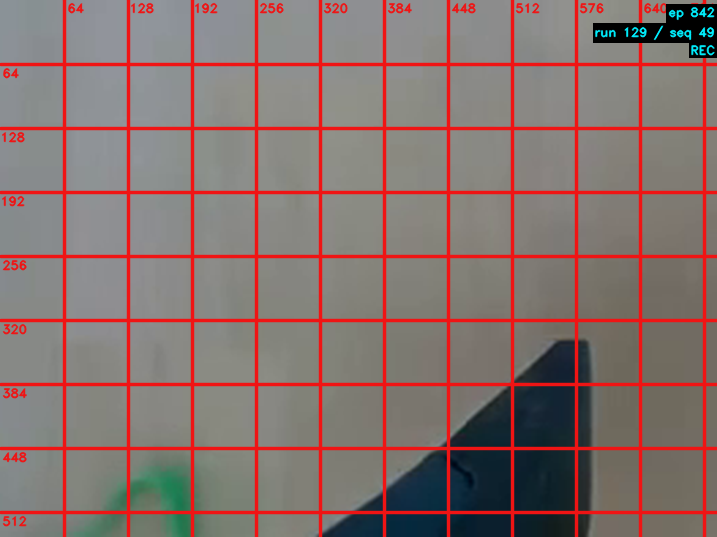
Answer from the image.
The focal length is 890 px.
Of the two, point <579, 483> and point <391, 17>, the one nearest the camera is point <579, 483>.
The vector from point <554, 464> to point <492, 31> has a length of 4.2 inches.
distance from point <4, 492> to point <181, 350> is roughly 1.8 inches
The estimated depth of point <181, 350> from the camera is 7.1 inches.
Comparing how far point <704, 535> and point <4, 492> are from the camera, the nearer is point <704, 535>.
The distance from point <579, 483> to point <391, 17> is 4.2 inches.
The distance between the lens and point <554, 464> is 2.8 inches.
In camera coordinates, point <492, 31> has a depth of 6.3 inches.
